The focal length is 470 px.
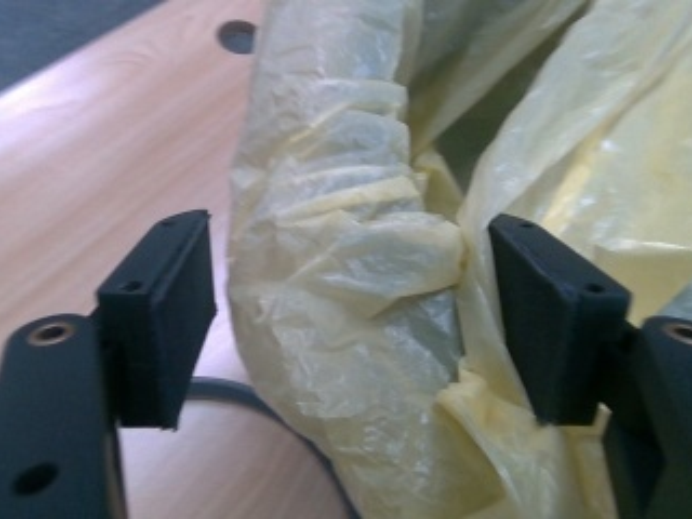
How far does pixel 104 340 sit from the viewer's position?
0.074 metres

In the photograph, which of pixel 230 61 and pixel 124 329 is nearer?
pixel 124 329

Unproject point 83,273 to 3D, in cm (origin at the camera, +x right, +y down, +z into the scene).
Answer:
(-20.0, 1.1, 34.3)

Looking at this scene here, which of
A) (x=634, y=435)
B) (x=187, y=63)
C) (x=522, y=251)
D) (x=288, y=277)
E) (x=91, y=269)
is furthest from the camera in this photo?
(x=187, y=63)

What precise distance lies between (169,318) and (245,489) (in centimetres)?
27.6

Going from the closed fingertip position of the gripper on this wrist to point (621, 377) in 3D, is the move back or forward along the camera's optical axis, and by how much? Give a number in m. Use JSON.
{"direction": "back", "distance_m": 0.030}

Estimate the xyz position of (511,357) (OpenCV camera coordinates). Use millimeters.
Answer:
(34, 20, 98)

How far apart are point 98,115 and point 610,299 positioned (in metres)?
0.439

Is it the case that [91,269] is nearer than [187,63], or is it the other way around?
[91,269]

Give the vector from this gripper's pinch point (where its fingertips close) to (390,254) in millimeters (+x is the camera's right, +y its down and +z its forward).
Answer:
(13, 3, 2)

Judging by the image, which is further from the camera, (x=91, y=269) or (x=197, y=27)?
(x=197, y=27)

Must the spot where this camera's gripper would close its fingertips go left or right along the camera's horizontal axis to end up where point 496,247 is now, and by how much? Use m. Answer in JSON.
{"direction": "right", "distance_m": 0.034}

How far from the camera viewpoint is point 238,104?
443 millimetres

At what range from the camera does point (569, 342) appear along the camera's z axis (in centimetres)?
8.0

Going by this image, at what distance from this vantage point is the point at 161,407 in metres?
0.080

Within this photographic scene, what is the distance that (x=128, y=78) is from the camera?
42.5 cm

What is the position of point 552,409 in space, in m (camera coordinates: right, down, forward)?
(0.036, 0.026, 0.084)

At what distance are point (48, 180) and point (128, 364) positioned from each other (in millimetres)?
366

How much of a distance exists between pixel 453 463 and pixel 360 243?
5.3cm

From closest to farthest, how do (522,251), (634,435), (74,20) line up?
(634,435)
(522,251)
(74,20)

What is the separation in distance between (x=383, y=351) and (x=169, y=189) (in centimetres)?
33.0

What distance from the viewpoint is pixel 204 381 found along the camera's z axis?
325mm

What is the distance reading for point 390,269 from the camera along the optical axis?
11.0 cm

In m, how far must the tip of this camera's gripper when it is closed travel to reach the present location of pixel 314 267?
0.010

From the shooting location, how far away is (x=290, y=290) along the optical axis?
11.6 cm

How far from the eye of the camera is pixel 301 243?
116 millimetres
